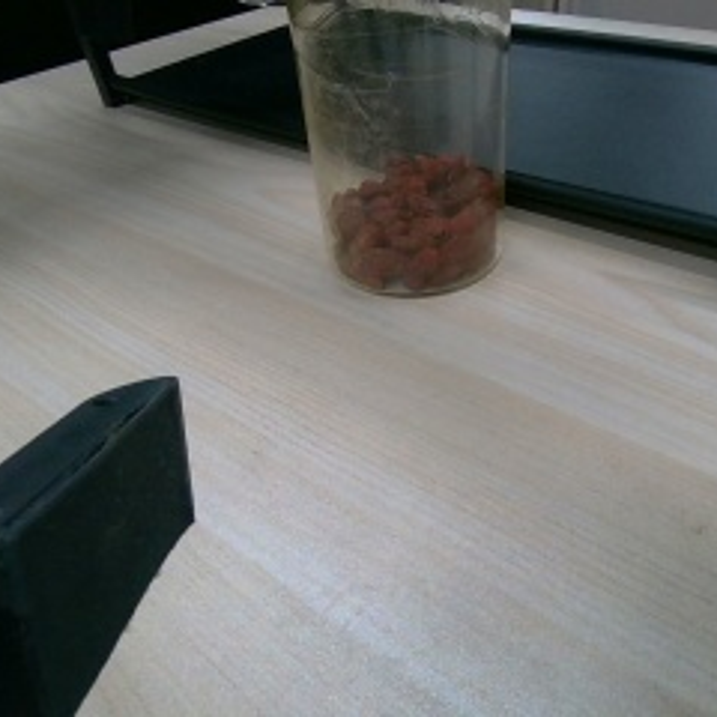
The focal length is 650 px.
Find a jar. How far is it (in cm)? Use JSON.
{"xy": [401, 58], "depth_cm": 18.0}
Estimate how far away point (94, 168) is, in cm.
32.0
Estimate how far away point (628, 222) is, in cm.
24.8
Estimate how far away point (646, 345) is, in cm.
19.7
